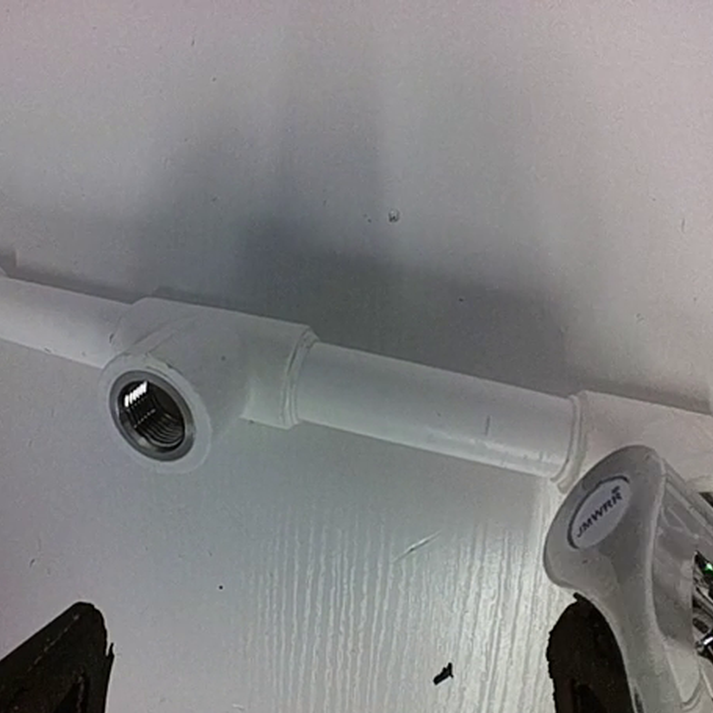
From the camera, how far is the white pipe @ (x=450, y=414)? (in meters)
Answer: The depth is 0.152 meters.
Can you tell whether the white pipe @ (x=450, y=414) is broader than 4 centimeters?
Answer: no
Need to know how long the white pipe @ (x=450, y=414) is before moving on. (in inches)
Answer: It comes to about 3.3 inches.
